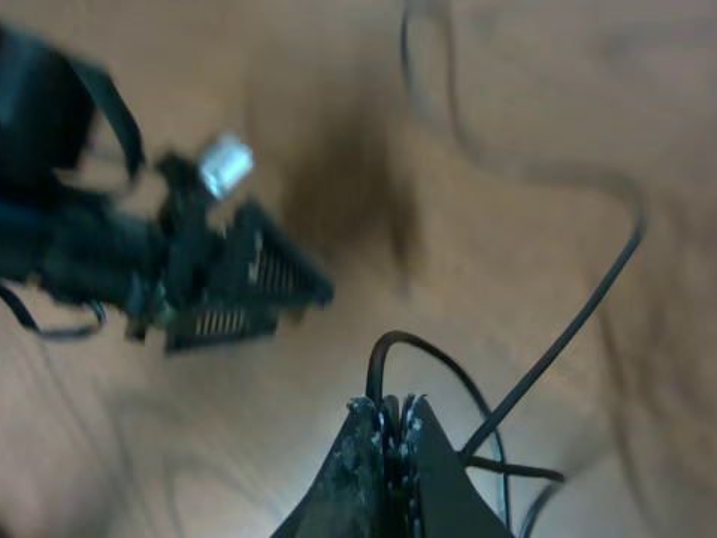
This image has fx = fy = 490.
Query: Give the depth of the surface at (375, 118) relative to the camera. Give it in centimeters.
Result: 43.9 cm
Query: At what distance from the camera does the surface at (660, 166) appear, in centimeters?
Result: 31.9 cm
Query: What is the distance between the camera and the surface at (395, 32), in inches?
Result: 18.2 in
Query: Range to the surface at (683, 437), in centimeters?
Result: 26.7 cm
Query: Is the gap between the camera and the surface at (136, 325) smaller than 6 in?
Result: no
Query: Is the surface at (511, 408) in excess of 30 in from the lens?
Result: no
